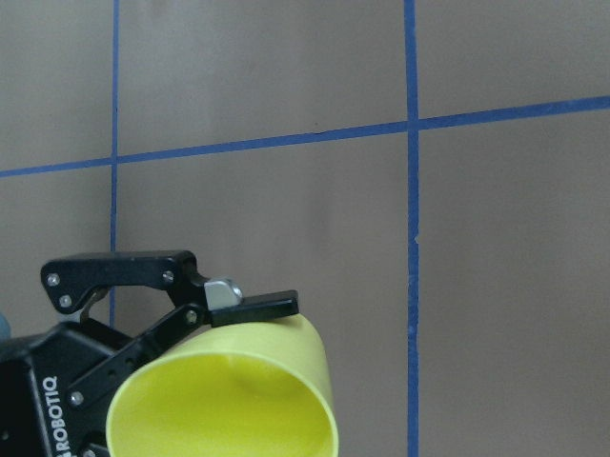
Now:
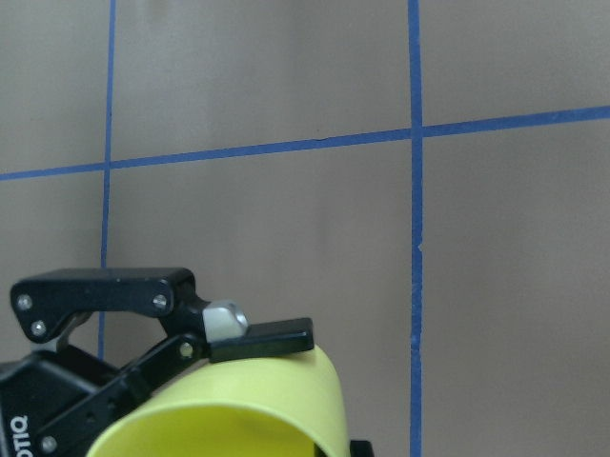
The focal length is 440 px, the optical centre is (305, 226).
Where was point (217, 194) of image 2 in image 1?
[220, 188]
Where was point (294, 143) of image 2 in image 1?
[293, 136]
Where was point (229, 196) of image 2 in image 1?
[231, 190]
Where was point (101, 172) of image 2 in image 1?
[109, 167]
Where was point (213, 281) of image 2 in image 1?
[217, 272]
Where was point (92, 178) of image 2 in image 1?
[101, 172]
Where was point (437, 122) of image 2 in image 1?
[433, 114]
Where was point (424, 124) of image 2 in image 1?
[420, 116]
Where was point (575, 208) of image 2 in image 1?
[569, 200]
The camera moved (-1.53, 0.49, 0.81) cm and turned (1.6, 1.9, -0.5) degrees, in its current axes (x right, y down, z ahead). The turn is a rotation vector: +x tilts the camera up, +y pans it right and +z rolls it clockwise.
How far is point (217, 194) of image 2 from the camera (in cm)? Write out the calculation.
Same point in image 1: (220, 188)
Lens distortion: small
Corrected for the turn = (220, 188) rotated by (-1.6, -1.9, 0.5) degrees = (205, 199)
Disparity in x = 205 - 217 = -12 px
Pixels from centre = 205 - 305 = -100 px
Depth = (focal length * move right - pixels from centre * move ahead) / disparity = (440 * (-1.53) - (-100) * 0.81) / (-12) = (-673.2 - (-81)) / (-12) = -592.2 / (-12) = 49.4 cm
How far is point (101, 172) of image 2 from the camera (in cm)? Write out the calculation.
Same point in image 1: (109, 167)
Lens distortion: small
Corrected for the turn = (109, 167) rotated by (-1.6, -1.9, 0.5) degrees = (92, 177)
Disparity in x = 92 - 101 = -9 px, too small to triangulate
Depth by eye ≈ 57.1 cm
